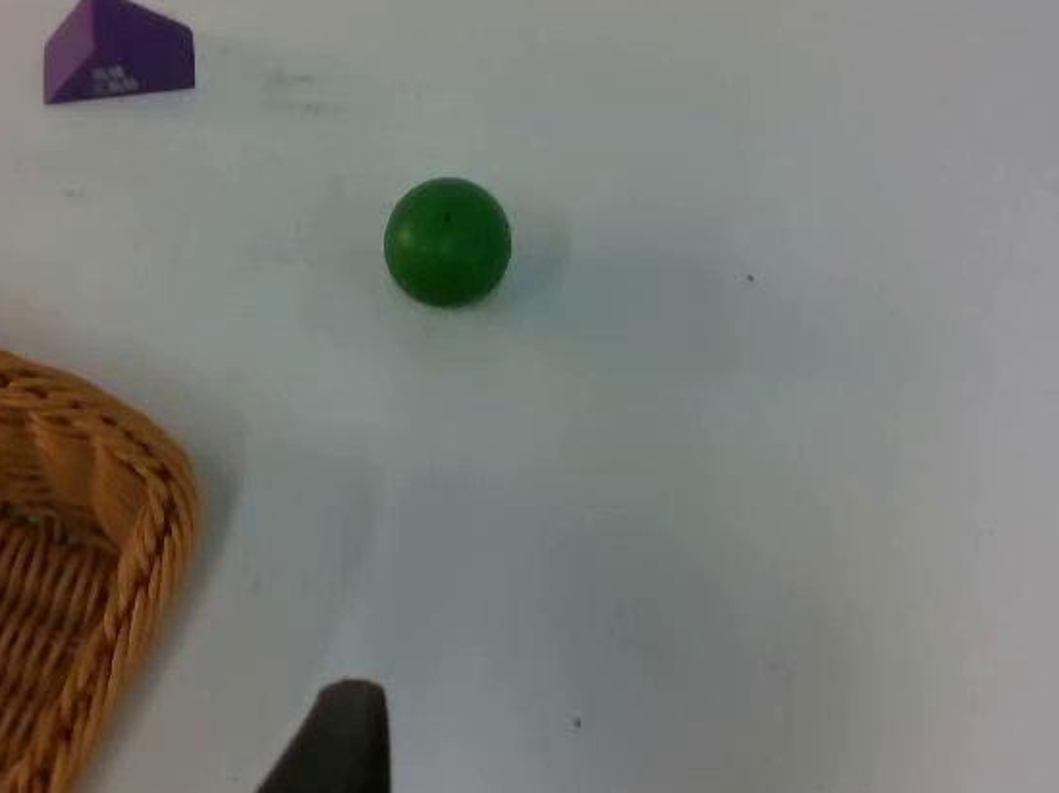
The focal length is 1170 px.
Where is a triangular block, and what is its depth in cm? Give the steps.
Pixel: (116, 45)
Opposite edges: (45, 45), (193, 45)
Size in pixels = 193 - 45 = 148 px
Actual size ~ 5.8 cm
Distance from the camera = focal length * actual size / size in pixels = 1170 * 5.8 / 148 = 45.9 cm
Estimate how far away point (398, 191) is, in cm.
44.1
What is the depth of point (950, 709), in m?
0.364
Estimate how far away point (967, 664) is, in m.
0.368
